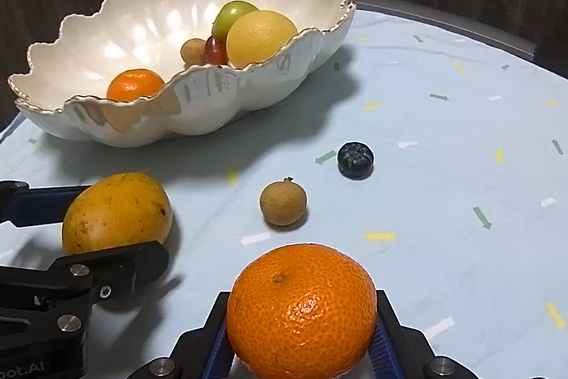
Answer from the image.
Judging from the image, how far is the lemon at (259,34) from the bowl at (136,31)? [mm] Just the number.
189

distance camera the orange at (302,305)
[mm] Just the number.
88

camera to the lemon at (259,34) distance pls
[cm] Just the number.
21.8

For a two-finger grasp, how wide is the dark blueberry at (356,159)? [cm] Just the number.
2.0

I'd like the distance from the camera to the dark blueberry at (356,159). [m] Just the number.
0.192

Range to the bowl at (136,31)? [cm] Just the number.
31.1

